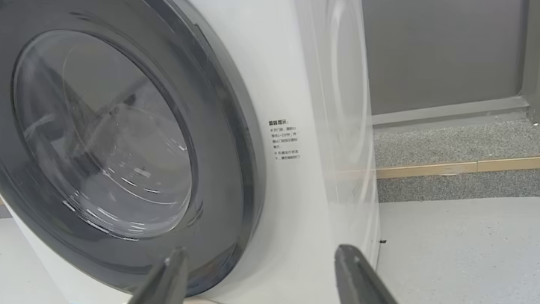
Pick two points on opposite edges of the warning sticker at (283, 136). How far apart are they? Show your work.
True span ≈ 4.7 cm
Opposite edges: (281, 118), (287, 159)
Span in pixels = √((287 − 281)² + (159 − 118)²) = 41 px
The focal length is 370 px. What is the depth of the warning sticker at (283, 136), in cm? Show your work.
Depth = focal length × true span / span in pixels = 370 × 4.7 / 41 = 42.4 cm
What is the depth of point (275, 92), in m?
0.395
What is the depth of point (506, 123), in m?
1.104
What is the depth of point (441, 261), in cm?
83.9
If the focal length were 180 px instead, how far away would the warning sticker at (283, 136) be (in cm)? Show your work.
Depth = focal length × true span / span in pixels = 180 × 4.7 / 41 = 20.6 cm
